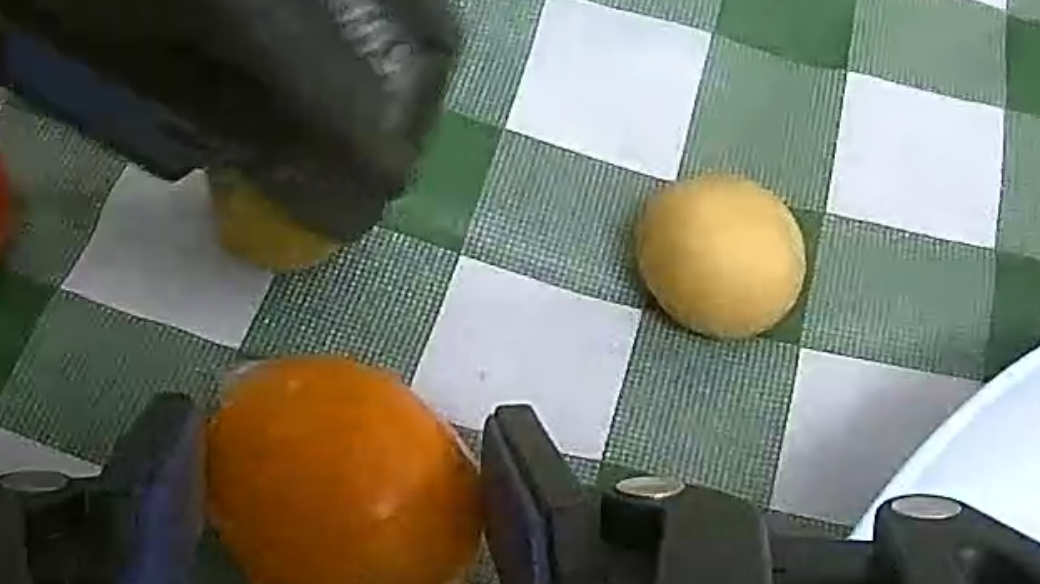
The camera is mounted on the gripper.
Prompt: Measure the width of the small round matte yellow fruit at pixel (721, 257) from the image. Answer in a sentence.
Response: The width of the small round matte yellow fruit at pixel (721, 257) is 2.8 centimetres.

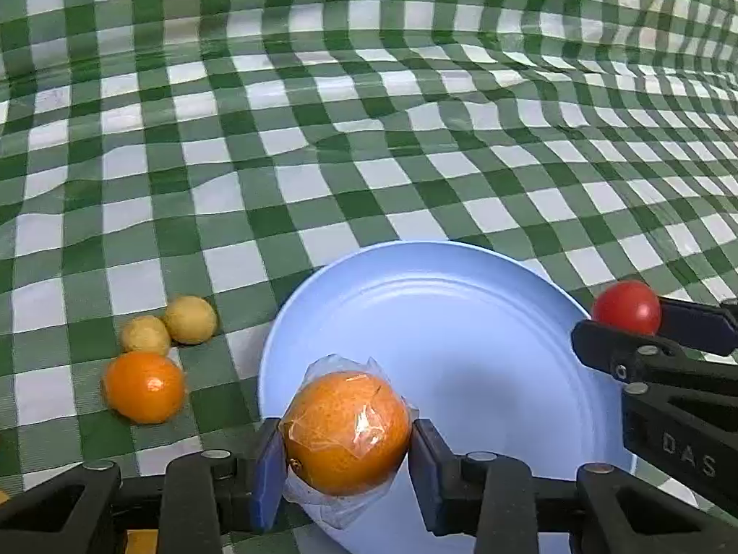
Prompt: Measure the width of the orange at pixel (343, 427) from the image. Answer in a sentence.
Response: The width of the orange at pixel (343, 427) is 3.5 centimetres.

